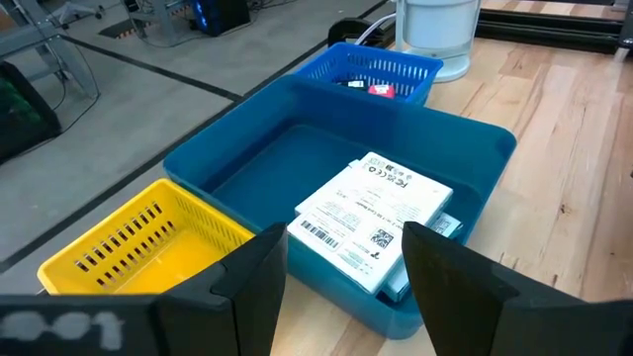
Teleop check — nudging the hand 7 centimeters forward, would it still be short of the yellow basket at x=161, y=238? Yes.
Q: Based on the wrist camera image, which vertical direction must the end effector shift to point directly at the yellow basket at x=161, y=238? I'd say down.
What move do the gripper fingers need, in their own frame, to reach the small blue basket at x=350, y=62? 3.3 centimeters to the right, 5.8 centimeters up and 37.1 centimeters forward to get there.
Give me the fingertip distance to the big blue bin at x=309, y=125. approx 30.4 centimeters
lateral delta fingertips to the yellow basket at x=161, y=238 From here, 15.5 centimeters to the left.
